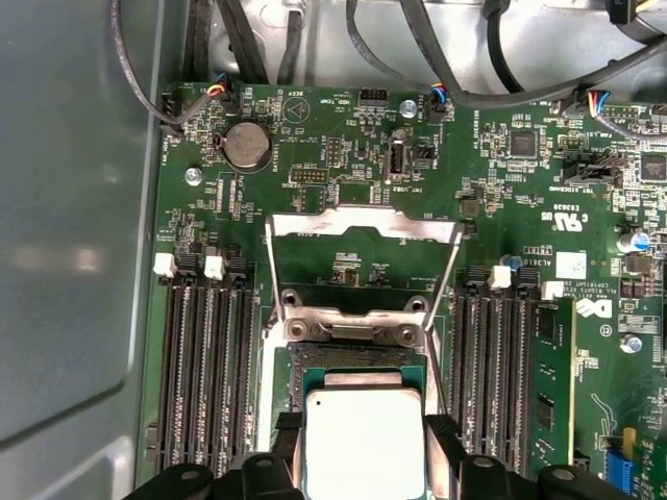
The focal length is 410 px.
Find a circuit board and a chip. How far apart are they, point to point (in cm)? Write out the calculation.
Circuit board: at (554, 198), depth ~ 18.1 cm
Chip: at (522, 141), depth ~ 18.3 cm
Offset in the image plane ~ 2.9 cm
Depth offset = 18.3 - 18.1 = 0.2 cm
Distance = sqrt(offset in the image plane**2 + depth offset**2) = sqrt(2.9**2 + 0.2**2) = 2.9 cm
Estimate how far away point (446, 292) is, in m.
0.18
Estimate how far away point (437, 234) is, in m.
0.13
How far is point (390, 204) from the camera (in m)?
0.18
